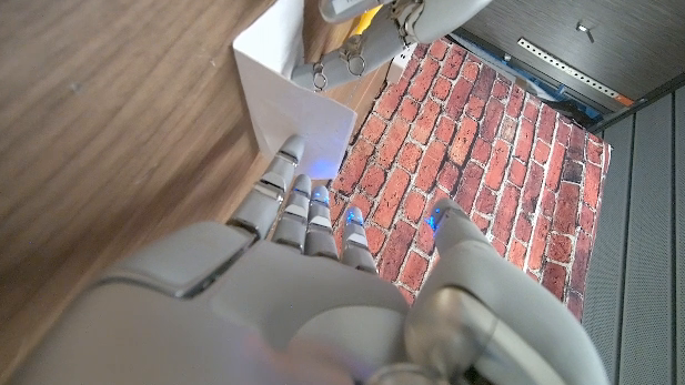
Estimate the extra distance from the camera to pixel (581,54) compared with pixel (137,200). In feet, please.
The gap is 4.6 feet.

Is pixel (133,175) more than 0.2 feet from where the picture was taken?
yes

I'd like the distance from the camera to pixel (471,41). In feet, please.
That's 5.8 feet.

